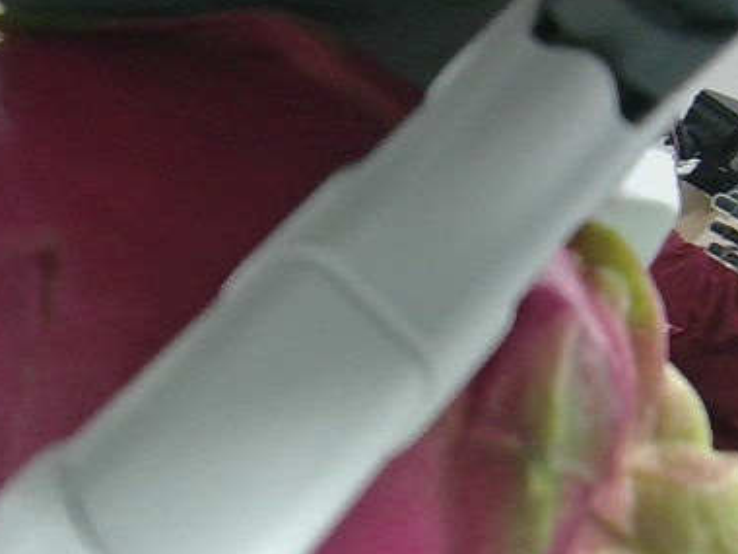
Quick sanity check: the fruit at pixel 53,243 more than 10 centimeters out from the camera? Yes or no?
No
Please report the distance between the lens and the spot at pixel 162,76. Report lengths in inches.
3.7 inches
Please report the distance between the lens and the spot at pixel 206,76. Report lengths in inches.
3.8 inches
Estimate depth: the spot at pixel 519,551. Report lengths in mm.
91 millimeters
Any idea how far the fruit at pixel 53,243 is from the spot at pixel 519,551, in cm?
5.6 centimeters
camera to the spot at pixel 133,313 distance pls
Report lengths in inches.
3.3 inches
